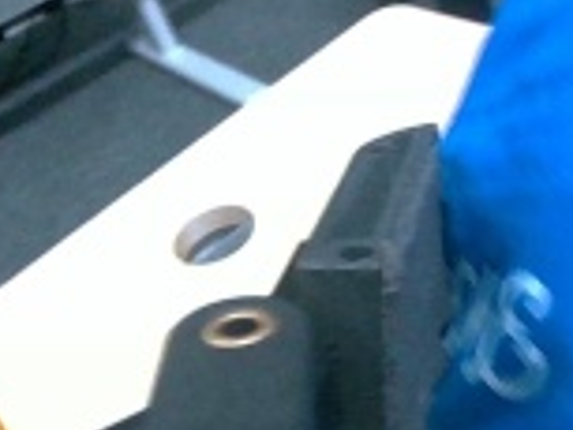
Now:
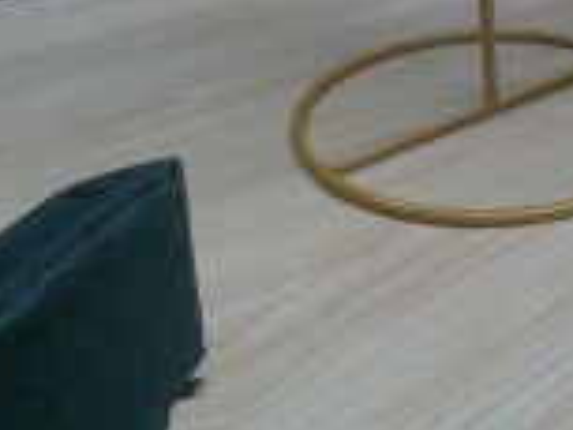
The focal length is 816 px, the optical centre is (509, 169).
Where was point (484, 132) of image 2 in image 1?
out of view
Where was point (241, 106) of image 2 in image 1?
out of view
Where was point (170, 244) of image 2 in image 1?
on the gripper
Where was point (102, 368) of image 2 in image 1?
on the gripper
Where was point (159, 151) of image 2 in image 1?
out of view
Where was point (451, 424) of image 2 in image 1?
out of view
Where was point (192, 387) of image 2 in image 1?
out of view
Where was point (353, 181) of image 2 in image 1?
out of view
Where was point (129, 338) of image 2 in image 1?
on the gripper
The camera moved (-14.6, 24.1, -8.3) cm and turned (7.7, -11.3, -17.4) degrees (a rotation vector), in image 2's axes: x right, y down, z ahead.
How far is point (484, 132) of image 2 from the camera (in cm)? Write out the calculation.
Match in image 1: out of view, so can't triangulate
Depth ≈ 32.4 cm
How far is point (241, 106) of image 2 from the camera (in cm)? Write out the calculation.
Match in image 1: out of view, so can't triangulate
Depth ≈ 34.9 cm
